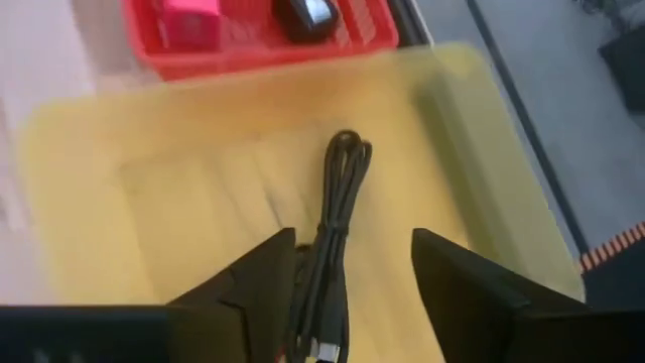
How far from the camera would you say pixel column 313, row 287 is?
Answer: 17.4 cm from the camera.
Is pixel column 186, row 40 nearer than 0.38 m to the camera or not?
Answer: yes
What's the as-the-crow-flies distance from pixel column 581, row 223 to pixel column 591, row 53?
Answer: Estimated: 112.9 cm.
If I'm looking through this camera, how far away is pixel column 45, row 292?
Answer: Pixel column 45, row 292 sits about 16.3 cm away.
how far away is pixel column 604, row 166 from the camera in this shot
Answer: The camera is 174.8 cm from pixel column 604, row 166.
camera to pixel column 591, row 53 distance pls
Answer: 197.7 cm, roughly.
